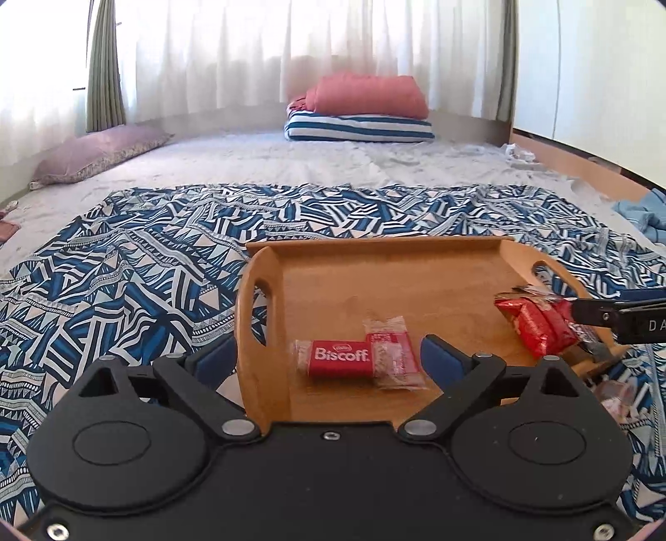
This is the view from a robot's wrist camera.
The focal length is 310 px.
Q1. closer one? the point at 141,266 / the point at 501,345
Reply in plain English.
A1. Depth-wise, of the point at 141,266 and the point at 501,345, the nearer is the point at 501,345.

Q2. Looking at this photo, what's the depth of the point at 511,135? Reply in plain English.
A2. The depth of the point at 511,135 is 144.3 centimetres.

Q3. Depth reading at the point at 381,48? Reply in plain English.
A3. The point at 381,48 appears at a camera distance of 135.2 centimetres.

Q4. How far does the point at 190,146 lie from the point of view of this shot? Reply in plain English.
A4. The distance from the camera to the point at 190,146 is 116.9 centimetres.

